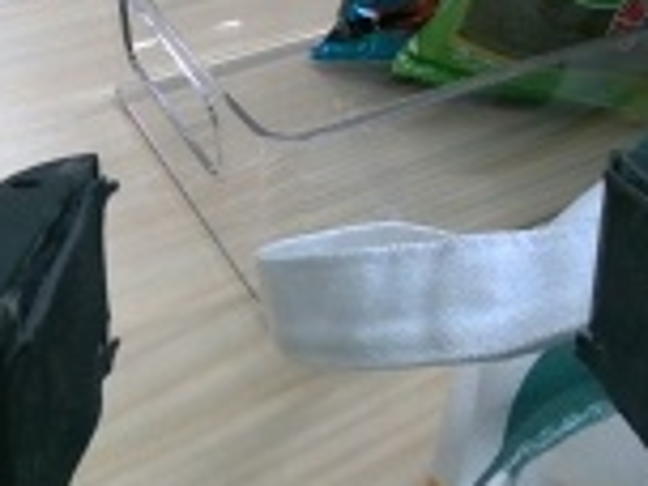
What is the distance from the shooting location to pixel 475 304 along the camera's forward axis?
0.562ft

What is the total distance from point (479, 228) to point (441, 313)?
16.7 centimetres

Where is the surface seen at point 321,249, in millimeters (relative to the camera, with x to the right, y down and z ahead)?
(-1, 1, 199)

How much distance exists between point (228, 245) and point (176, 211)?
0.026 metres

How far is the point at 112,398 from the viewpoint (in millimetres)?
276

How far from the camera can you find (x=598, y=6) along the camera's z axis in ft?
1.023

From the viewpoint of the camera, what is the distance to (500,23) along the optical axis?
0.318 m

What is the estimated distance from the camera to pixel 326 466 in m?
0.264

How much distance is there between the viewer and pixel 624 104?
37.2 centimetres

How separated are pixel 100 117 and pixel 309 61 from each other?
0.096 meters

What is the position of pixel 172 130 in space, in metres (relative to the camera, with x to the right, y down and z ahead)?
(-0.061, -0.046, 0.369)

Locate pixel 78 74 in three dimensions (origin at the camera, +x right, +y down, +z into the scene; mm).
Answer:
(-107, -74, 395)

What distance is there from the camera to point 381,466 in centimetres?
26.5

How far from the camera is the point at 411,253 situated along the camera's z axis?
17.9 centimetres

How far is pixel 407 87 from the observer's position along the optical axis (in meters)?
0.396
